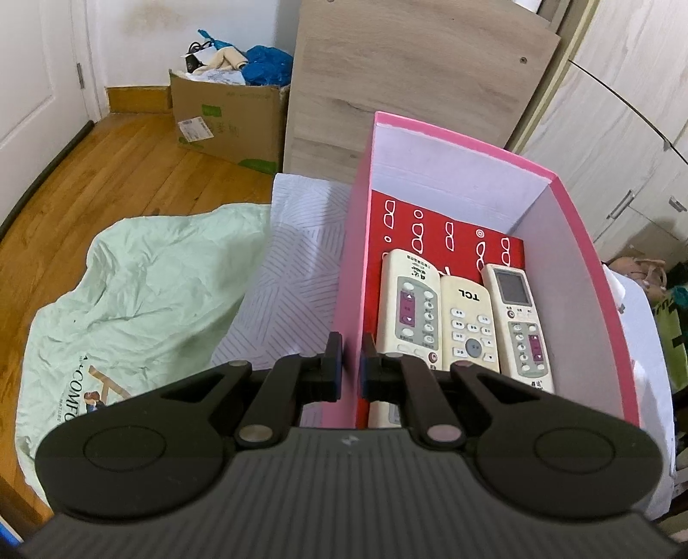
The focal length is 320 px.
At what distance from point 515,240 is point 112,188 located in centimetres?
99.8

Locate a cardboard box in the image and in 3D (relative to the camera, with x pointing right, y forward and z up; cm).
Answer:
(227, 120), at (-30.9, 72.5, 37.4)

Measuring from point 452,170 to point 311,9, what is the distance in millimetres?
407

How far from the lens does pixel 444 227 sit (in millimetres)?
319

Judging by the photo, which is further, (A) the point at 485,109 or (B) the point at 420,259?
(A) the point at 485,109

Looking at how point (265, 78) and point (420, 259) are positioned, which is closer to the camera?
point (420, 259)

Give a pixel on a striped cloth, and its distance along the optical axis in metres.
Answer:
(292, 280), 0.272 metres

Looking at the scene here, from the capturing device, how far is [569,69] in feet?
1.269

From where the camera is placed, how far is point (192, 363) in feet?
1.726

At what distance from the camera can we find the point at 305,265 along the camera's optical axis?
285 mm

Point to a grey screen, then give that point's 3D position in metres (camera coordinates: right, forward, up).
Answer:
(514, 287), at (0.162, 0.285, -0.021)

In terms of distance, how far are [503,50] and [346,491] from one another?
2.055ft

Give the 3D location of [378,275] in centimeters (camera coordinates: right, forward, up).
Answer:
(2.4, 25.5, -0.7)

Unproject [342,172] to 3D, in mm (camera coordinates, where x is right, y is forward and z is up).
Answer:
(-12, 715, 215)

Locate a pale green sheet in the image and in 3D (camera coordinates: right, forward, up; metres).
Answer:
[128, 301], at (-0.435, 0.527, -0.069)

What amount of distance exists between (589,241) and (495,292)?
103 millimetres

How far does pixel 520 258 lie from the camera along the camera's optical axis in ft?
1.060

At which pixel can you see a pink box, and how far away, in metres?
(597, 275), 0.210 metres

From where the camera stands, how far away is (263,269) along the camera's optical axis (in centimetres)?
27.8

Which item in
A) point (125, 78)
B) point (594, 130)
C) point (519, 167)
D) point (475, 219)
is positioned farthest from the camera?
point (125, 78)

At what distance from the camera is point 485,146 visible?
0.271 meters

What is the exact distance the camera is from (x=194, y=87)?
0.664 meters

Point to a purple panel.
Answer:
(410, 310)
